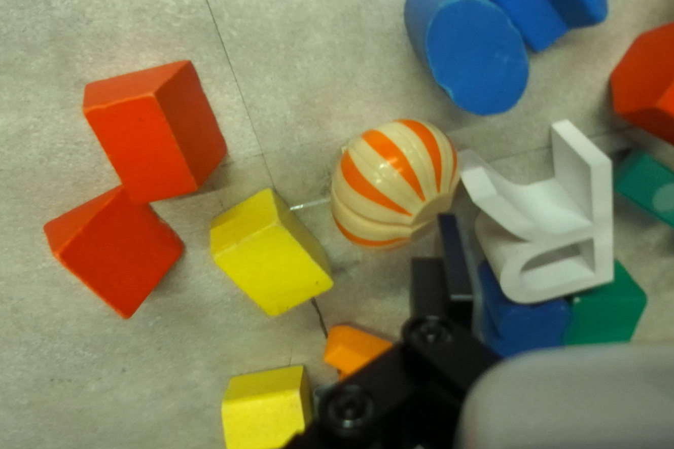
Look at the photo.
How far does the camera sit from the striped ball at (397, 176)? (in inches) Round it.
roughly 8 inches
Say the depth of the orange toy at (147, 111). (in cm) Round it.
roughly 18 centimeters
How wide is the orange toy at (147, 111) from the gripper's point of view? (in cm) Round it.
roughly 4 centimeters
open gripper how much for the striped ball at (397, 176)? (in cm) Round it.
roughly 5 centimeters
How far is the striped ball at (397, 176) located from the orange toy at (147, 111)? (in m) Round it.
roughly 0.09 meters
